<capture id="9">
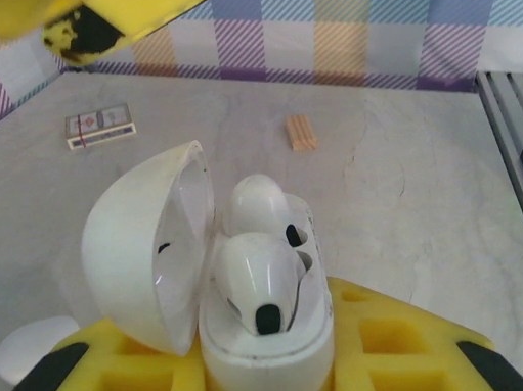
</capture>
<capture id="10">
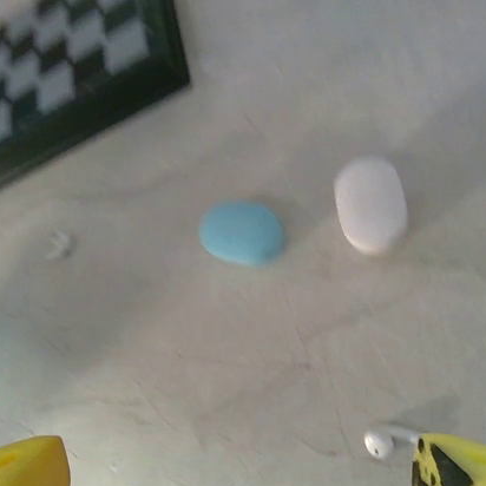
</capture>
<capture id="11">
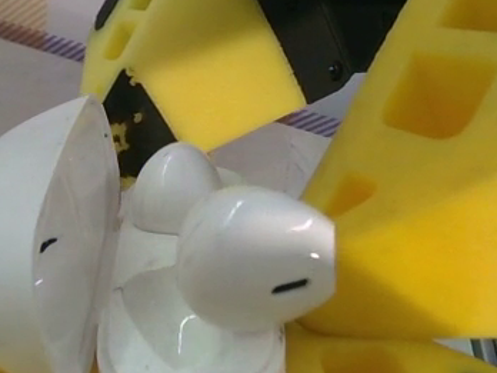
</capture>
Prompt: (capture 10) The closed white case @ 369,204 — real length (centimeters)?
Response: Best guess, 6.2 cm.

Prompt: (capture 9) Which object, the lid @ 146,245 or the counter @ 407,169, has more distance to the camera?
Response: The counter is further.

